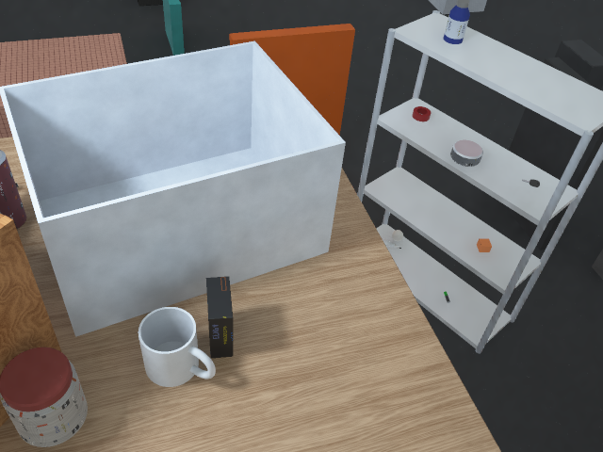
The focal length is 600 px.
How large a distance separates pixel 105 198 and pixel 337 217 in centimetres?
39.8

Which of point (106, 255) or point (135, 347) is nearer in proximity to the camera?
point (106, 255)

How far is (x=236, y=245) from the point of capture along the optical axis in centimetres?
84.9

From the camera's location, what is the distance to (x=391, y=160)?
261.9 centimetres

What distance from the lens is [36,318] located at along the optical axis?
69.8cm

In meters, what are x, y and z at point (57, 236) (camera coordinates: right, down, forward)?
(-0.282, 0.012, 0.690)

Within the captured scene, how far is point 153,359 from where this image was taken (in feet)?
2.411

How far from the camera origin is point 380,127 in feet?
9.153

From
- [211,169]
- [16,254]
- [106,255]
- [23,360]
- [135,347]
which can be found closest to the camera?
[16,254]

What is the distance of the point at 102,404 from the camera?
2.467 feet

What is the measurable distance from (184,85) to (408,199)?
1157 mm

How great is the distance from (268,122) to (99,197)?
31.6 cm

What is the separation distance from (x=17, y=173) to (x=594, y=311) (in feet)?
6.198

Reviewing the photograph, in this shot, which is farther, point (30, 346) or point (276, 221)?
point (276, 221)

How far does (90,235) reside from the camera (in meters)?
0.712

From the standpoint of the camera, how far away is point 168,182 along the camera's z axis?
1055 millimetres

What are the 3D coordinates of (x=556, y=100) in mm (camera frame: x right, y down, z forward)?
(603, -298, 1421)
